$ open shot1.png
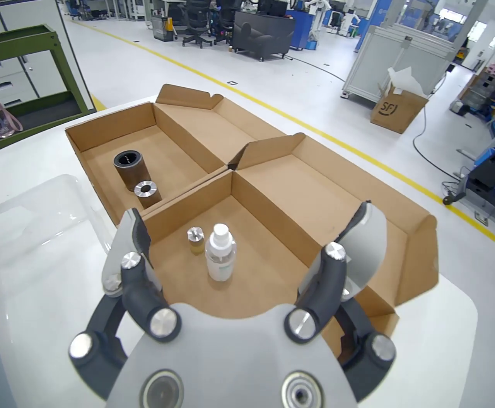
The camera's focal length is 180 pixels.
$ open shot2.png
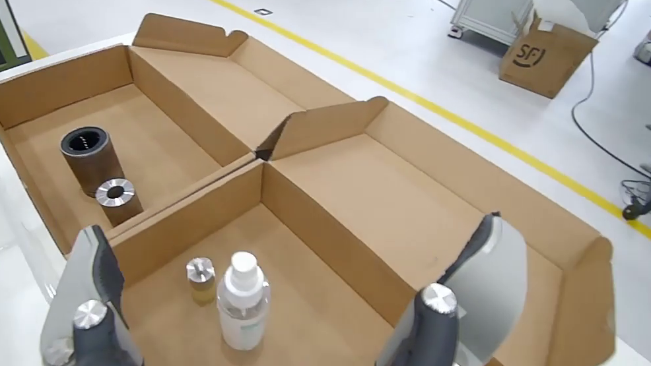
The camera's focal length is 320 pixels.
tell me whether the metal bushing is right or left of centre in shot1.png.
left
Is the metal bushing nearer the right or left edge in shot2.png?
left
